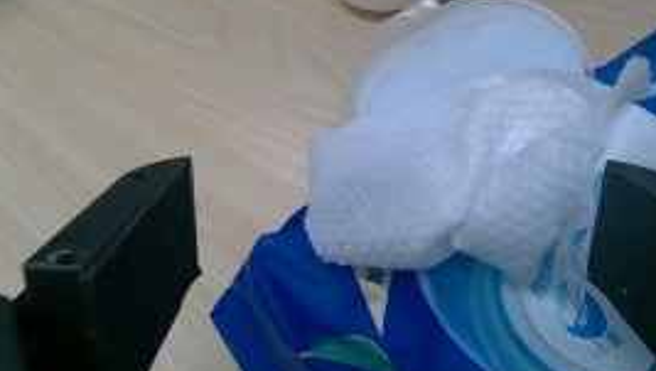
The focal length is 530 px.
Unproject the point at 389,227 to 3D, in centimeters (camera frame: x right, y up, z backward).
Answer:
(1.6, -1.0, -13.6)

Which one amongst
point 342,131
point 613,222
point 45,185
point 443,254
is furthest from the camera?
point 45,185

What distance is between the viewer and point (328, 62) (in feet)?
0.866

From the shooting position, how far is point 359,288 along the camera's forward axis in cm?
14.0

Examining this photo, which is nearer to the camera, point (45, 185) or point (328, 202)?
point (328, 202)

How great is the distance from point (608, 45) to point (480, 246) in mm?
173

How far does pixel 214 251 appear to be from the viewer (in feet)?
0.668

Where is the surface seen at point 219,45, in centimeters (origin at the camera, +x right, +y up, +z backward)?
(-5.8, 7.5, -28.3)

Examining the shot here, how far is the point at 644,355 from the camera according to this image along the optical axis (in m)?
0.119

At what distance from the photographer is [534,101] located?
139 mm

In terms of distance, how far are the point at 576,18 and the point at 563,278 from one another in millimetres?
185

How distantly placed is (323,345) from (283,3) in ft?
0.734

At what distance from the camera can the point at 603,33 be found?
10.01 inches

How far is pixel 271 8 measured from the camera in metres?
0.299

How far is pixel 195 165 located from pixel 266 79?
59 mm

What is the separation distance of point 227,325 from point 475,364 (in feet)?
0.229

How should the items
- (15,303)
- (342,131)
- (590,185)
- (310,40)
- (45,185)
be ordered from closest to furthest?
(15,303)
(590,185)
(342,131)
(45,185)
(310,40)

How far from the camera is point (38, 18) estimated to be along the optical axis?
32.1 centimetres

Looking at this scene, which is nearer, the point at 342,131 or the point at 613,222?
the point at 613,222

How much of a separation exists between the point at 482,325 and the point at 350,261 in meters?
0.037

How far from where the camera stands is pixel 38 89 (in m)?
0.277

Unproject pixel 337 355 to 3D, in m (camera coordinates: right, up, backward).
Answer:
(0.002, -0.039, -0.126)

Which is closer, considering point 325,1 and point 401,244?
point 401,244
